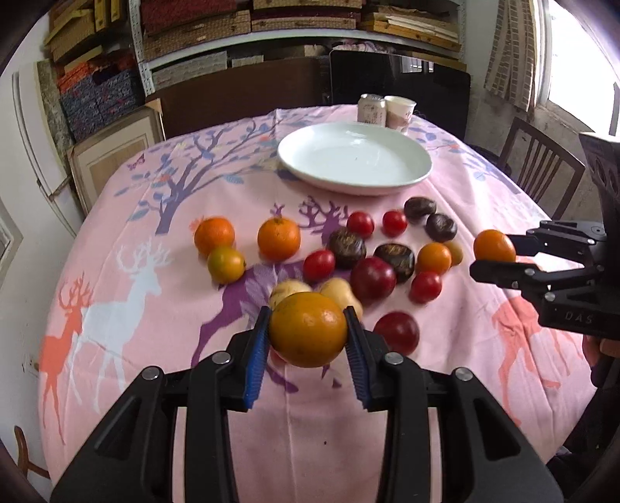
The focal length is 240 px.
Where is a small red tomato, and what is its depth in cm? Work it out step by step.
Pixel: (360, 222)
Opposite edges: (349, 216), (373, 231)
Size in pixels = √((373 - 349)² + (231 - 216)²) = 28 px
True size ≈ 3.1 cm
Distance from the camera = focal length × true size / size in pixels = 240 × 3.1 / 28 = 26.6 cm
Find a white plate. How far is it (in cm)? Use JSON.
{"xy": [347, 158], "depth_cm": 38.1}
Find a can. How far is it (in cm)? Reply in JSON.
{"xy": [371, 105], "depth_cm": 41.1}
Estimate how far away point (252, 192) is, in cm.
33.2
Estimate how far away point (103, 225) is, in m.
0.305
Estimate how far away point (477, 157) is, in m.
0.387
